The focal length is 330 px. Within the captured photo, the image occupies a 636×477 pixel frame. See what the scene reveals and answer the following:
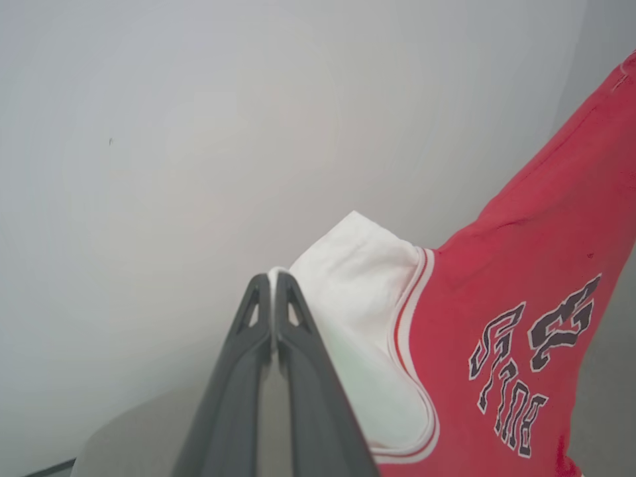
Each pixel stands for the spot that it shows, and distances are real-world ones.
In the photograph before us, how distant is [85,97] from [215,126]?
152mm

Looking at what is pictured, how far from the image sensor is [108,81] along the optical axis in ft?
1.089

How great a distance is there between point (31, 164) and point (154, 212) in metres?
0.159

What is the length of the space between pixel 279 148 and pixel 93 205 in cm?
27.2

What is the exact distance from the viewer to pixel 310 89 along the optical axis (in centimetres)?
42.6

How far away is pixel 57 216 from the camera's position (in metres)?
0.398

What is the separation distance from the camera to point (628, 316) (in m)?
0.501

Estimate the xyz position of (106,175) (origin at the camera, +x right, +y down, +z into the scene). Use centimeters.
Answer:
(-27.9, -8.3, 39.4)

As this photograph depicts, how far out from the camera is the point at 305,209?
1.807ft

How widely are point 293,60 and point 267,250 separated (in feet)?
1.002

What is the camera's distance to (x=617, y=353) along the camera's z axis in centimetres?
45.5

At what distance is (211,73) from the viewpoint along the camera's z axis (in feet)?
1.212

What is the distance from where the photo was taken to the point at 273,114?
427mm

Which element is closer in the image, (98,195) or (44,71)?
(44,71)

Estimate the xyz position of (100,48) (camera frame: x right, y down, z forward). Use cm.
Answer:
(-23.1, -20.4, 30.9)
